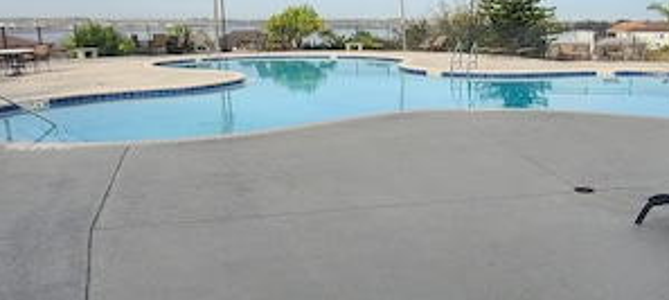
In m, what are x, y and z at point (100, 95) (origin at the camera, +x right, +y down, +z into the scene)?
(-4.04, -0.97, 11.47)

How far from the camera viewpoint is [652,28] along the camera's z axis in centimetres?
4407

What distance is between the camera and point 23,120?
391 inches

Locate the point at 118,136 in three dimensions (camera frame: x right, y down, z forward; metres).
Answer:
(-2.90, -0.19, 8.90)

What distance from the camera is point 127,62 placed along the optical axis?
65.0 feet

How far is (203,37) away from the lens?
24664 mm

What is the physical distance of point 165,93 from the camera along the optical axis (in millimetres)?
12063

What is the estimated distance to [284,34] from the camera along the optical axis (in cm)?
2402

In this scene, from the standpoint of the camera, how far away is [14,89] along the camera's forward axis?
12497 mm

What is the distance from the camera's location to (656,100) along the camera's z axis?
11.1 metres

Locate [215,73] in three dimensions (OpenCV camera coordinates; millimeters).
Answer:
(-2666, -1816, 14751)

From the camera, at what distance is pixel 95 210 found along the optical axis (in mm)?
4114
